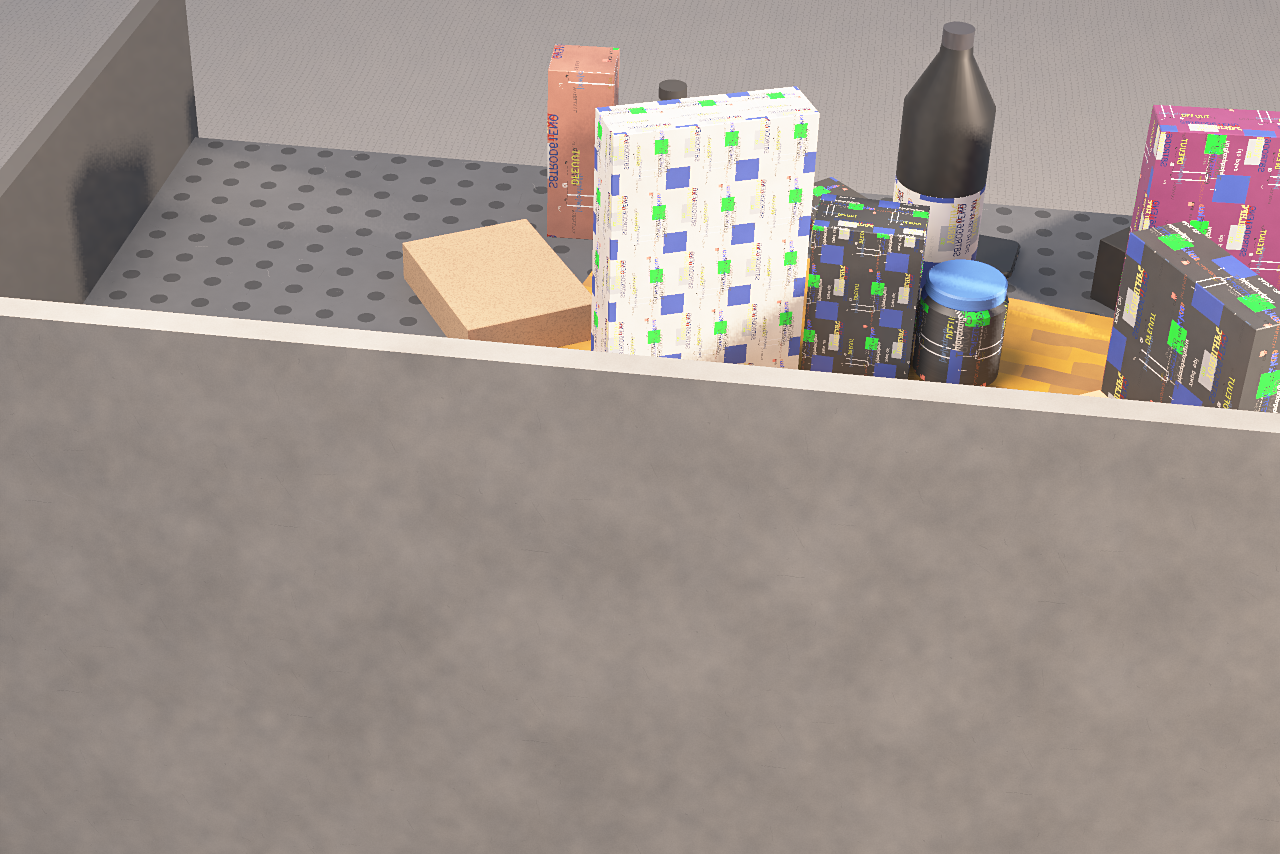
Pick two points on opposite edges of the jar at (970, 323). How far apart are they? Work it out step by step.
True size ≈ 8.0 cm
Edge pixels: (918, 317), (1004, 327)
Apparent size = √((1004 - 918)² + (327 - 317)²) = 87 px
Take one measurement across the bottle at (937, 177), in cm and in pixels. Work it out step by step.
True size ≈ 8.5 cm
Edge pixels: (896, 173), (985, 183)
Apparent size = √((985 - 896)² + (183 - 173)²) = 90 px
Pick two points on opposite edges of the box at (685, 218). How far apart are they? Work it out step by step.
True size ≈ 20.1 cm
Edge pixels: (593, 210), (809, 229)
Apparent size = √((809 - 593)² + (229 - 210)²) = 217 px
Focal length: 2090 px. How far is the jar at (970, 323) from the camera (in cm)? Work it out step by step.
Distance from the camera = focal length × true size / apparent size = 2090 × 8.0 / 87 = 192.2 cm
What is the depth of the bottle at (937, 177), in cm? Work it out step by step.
Distance from the camera = focal length × true size / apparent size = 2090 × 8.5 / 90 = 197.4 cm
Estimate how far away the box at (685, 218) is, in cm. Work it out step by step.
Distance from the camera = focal length × true size / apparent size = 2090 × 20.1 / 217 = 193.6 cm
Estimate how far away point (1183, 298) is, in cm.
177.2
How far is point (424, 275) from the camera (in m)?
2.087
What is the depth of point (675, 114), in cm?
185.2
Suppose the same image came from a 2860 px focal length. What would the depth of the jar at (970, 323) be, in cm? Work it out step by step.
Distance from the camera = focal length × true size / apparent size = 2860 × 8.0 / 87 = 263.0 cm
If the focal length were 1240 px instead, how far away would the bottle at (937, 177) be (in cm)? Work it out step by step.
Distance from the camera = focal length × true size / apparent size = 1240 × 8.5 / 90 = 117.1 cm
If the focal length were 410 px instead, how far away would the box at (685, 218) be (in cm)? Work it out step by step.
Distance from the camera = focal length × true size / apparent size = 410 × 20.1 / 217 = 38.0 cm
